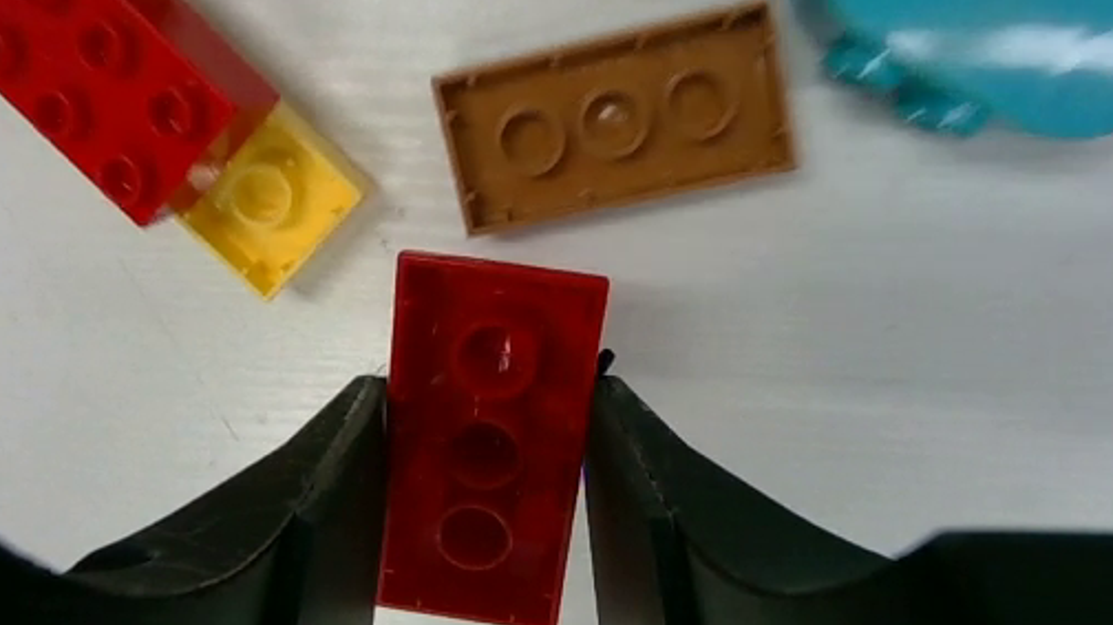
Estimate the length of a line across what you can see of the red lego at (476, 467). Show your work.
True span ≈ 5.9 cm
Edges: (456, 614), (505, 264)
Apparent span = √((505 - 456)² + (614 - 264)²) = 353 px
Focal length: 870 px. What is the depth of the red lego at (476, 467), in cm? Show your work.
Depth = focal length · true span / apparent span = 870 · 5.9 / 353 = 14.5 cm
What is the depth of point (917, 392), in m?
0.17
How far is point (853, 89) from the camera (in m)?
0.16
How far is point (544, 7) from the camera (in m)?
0.17
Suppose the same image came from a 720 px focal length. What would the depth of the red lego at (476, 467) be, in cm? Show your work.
Depth = focal length · true span / apparent span = 720 · 5.9 / 353 = 12.0 cm
